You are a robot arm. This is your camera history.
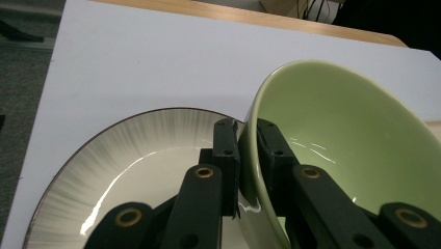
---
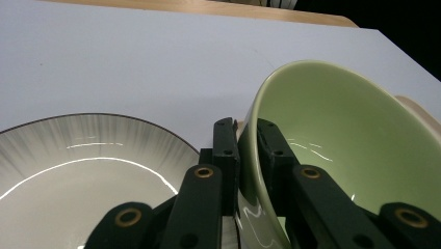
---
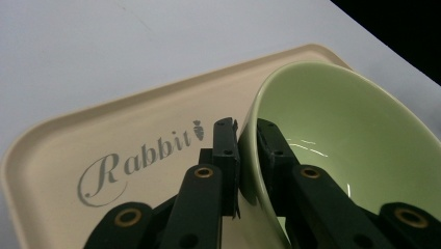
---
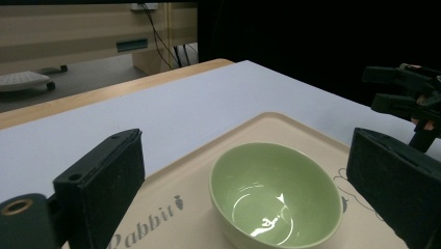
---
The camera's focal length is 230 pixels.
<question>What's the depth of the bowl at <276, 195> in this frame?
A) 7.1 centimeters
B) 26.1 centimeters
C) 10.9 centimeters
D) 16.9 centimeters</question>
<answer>B)</answer>
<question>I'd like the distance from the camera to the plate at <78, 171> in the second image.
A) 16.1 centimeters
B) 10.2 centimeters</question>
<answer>A)</answer>
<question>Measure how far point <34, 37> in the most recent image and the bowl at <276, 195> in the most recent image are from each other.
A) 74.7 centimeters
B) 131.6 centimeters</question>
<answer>B)</answer>
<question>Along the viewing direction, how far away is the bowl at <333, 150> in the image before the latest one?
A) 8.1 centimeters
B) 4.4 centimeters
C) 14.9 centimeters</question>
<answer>C)</answer>
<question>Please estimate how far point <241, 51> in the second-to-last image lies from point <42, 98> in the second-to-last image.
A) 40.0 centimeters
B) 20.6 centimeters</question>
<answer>B)</answer>
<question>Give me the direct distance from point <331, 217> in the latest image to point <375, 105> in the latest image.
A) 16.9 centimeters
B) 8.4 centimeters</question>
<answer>A)</answer>
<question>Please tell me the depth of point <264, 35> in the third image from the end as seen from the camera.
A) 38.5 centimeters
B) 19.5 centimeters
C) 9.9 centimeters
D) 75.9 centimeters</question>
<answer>A)</answer>
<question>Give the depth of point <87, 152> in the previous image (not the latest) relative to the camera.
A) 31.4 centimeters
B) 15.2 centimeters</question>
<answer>B)</answer>
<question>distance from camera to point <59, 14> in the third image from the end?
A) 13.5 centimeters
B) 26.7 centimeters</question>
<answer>B)</answer>
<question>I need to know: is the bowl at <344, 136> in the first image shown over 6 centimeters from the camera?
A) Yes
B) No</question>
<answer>A)</answer>
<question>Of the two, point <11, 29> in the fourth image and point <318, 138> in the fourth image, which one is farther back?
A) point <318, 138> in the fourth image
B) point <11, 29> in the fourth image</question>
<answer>B)</answer>
